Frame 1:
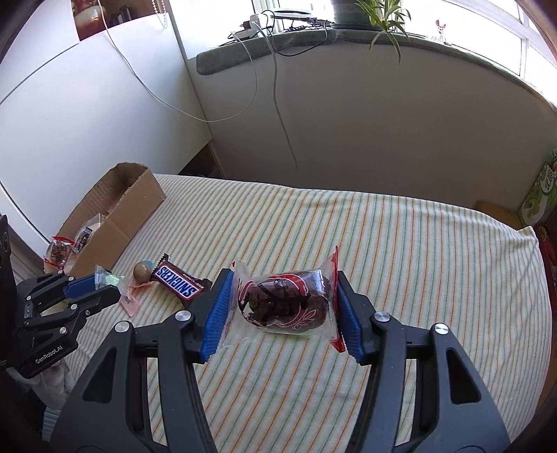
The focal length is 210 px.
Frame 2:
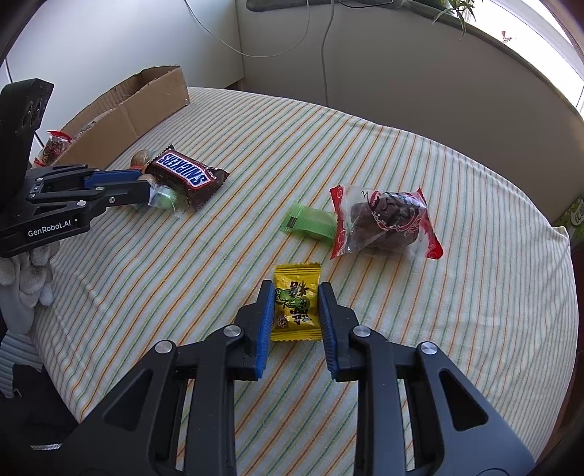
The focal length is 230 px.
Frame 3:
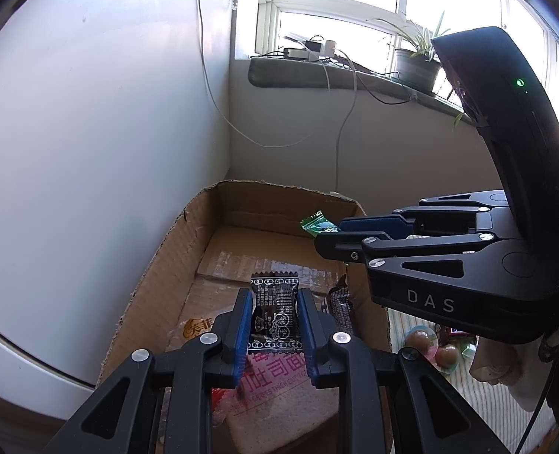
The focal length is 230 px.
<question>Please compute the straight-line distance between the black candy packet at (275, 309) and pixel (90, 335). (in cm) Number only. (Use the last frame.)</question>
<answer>17.8</answer>
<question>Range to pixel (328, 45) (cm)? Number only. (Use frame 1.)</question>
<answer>35.5</answer>
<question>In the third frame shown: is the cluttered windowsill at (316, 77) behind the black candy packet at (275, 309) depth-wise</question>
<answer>Yes.</answer>
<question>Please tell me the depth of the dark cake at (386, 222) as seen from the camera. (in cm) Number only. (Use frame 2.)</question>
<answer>11.7</answer>
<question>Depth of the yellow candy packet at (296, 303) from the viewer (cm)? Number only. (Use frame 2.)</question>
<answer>11.3</answer>
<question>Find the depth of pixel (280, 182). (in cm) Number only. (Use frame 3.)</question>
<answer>65.2</answer>
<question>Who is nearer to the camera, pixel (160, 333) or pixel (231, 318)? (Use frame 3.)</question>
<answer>pixel (231, 318)</answer>
